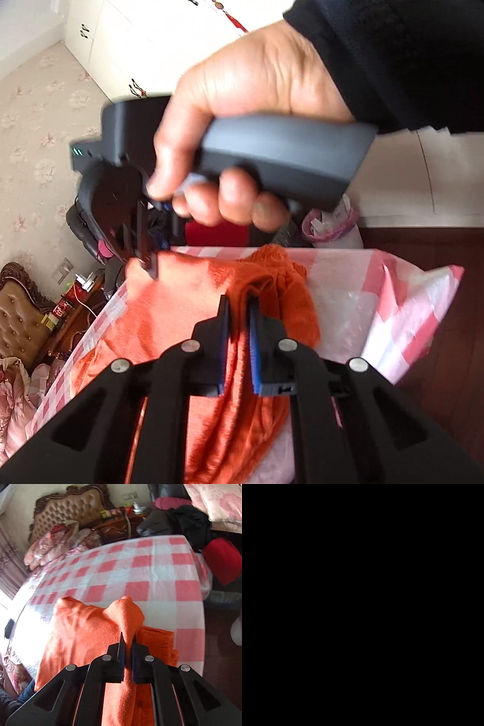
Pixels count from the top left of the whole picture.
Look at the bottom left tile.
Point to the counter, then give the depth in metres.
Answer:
(157,573), 0.259 metres

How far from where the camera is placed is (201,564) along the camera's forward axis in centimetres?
37.9

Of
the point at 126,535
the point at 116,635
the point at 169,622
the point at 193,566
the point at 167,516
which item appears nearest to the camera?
the point at 116,635

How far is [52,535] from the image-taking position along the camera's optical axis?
925 millimetres

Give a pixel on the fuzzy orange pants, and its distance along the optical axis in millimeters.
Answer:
(83,629), 183 millimeters

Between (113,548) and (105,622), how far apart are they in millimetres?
354

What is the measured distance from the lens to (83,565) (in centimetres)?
43.4

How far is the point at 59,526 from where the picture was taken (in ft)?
3.198

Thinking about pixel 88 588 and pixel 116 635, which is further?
pixel 88 588

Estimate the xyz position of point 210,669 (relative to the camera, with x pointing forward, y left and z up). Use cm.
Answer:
(49.8, -58.3, -43.3)

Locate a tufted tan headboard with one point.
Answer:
(71,508)

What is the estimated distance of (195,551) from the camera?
0.398m

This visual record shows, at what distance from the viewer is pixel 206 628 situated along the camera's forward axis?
65.2cm

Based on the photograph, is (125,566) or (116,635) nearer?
(116,635)

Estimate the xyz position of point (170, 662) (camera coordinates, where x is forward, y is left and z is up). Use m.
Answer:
(0.127, -0.064, -0.075)

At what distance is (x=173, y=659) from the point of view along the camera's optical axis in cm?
13.2

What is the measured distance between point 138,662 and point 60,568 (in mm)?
641

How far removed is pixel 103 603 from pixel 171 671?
0.224 metres

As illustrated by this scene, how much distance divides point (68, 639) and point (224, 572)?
588 millimetres

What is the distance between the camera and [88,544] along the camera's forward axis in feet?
3.436

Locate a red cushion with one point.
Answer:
(224, 560)
